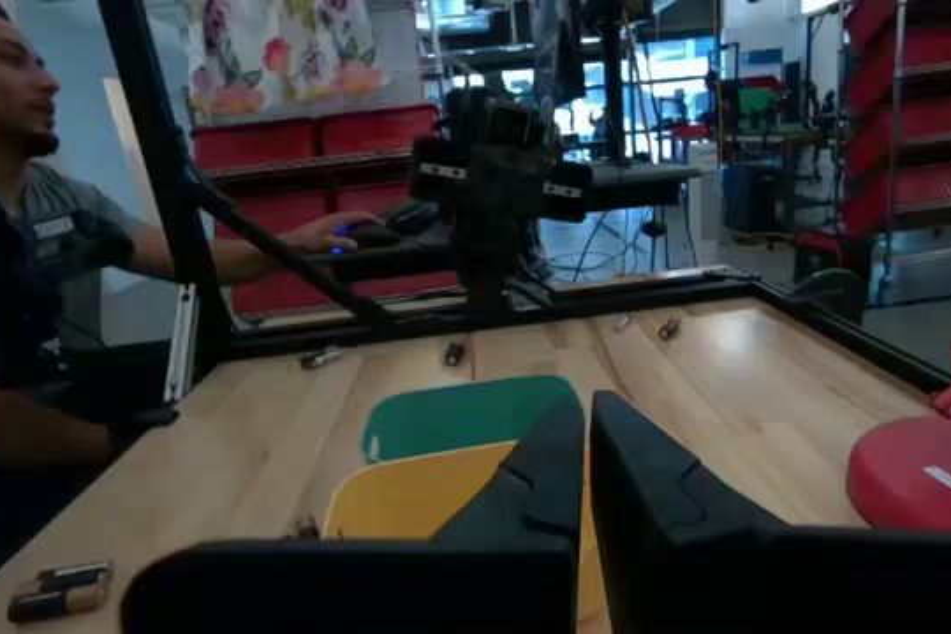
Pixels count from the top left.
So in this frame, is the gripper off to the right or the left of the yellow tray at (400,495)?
right

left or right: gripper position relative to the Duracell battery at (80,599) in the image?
right

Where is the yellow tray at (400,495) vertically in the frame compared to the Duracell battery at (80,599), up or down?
up

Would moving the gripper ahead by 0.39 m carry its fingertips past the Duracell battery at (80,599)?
yes

